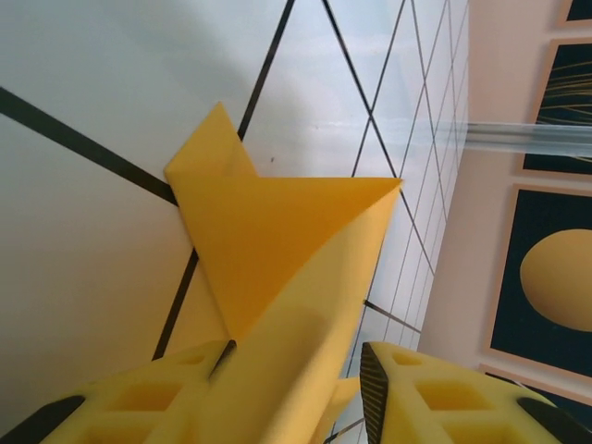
Input: Of point (246, 32) and point (555, 176), which is a longer way from the camera?
Output: point (555, 176)
Input: Depth comparison between point (49, 152) and point (254, 103): which is farther?
Output: point (254, 103)
Input: What depth would a depth sensor at the camera report for point (78, 254)?
Output: 0.076 metres
